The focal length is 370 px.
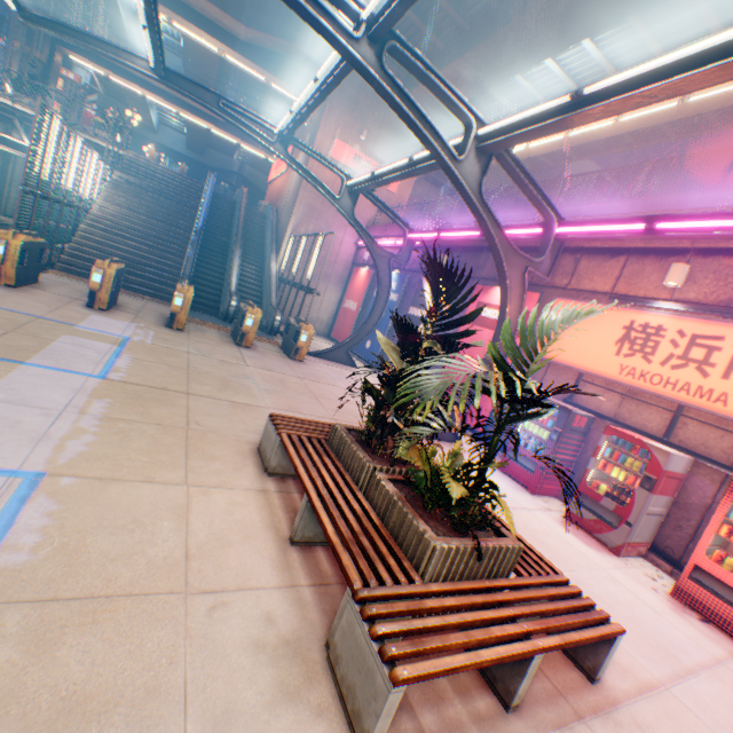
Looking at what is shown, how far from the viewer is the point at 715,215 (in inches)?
253

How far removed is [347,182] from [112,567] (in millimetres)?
13724

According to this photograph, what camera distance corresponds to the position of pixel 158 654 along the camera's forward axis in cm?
238

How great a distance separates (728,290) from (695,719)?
681cm

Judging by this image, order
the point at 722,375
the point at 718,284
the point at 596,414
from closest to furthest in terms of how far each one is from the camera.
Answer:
the point at 722,375 < the point at 718,284 < the point at 596,414

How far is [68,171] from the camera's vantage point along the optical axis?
13.2 m

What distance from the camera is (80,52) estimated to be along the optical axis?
1029 inches

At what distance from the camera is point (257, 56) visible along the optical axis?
62.4 ft

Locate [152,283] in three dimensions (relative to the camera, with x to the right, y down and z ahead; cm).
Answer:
(-893, -347, 1533)

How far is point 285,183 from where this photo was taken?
24.2 m

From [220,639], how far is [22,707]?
104 cm

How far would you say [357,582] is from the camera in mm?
2742

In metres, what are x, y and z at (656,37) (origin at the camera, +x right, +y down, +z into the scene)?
(10.59, -12.01, 13.37)

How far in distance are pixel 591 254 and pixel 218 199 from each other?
21114 mm

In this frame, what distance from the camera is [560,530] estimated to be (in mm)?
6633

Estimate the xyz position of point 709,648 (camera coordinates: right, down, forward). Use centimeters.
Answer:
(436, 359, 466)

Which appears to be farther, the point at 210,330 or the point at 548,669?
the point at 210,330

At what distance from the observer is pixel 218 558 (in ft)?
10.8

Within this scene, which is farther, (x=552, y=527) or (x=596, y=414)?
(x=596, y=414)

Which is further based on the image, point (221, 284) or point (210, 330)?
point (221, 284)

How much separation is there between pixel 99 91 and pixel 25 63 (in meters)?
35.8

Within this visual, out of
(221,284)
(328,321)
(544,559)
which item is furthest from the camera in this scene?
(328,321)

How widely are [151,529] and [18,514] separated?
3.27 feet
